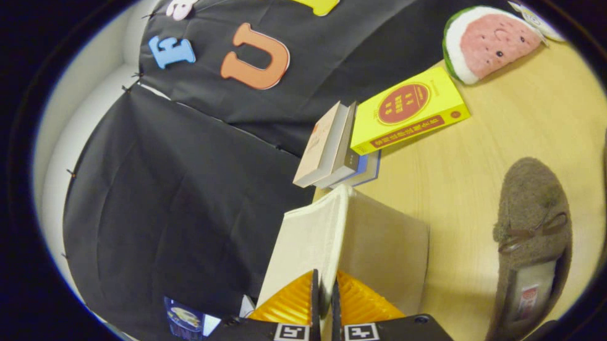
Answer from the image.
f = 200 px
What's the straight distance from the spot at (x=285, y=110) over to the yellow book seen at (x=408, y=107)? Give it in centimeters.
63.8 centimeters
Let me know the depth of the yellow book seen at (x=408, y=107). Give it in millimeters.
353 millimeters
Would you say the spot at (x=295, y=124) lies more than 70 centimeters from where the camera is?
yes
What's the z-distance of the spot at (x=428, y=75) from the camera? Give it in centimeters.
34.7 centimeters
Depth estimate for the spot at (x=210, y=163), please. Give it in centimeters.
100.0 centimeters
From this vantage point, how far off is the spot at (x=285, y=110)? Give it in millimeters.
890 millimeters
